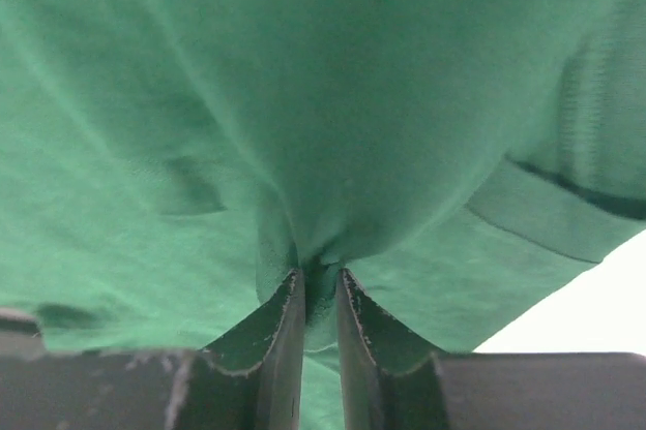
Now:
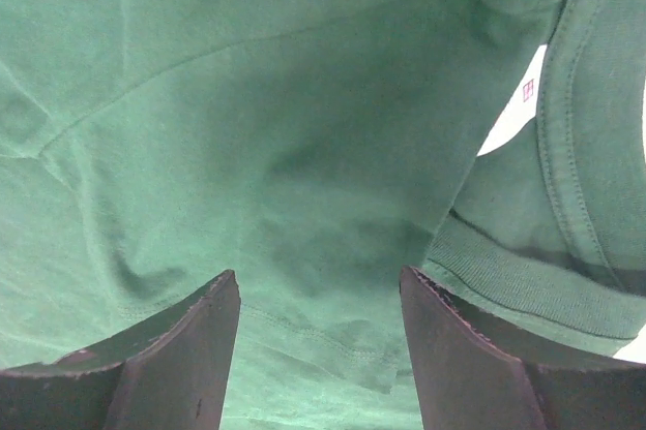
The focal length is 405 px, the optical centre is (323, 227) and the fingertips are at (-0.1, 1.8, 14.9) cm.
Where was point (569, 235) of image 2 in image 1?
[570, 155]
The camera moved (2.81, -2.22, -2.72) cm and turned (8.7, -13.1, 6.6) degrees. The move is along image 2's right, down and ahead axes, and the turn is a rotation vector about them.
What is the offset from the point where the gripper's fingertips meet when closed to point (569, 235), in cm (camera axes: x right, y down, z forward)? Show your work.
Match in image 1: (570, 155)
Lens distortion: small
Without the rotation = (570, 155) rotated by (-8.7, 13.1, -6.6) degrees = (703, 172)
Parallax in x = 703 - 569 = 134 px
Pixels from centre = 703 - 323 = 380 px
Depth = (focal length · move right - pixels from centre · move ahead) / parallax = (405 · 2.81 - 380 · (-2.72)) / 134 = (1138.05 - (-1033.6)) / 134 = 2171.65 / 134 = 16.2 cm
Right of the camera ≈ 10.0 cm
Down from the camera ≈ 0.3 cm
Offset = (right, down, depth) - fingertips = (10.0, 0.3, 16.2) - (-0.1, 1.8, 14.9) = (10.1, -1.5, 1.3) cm
If I closed now, would that point be between the fingertips? no
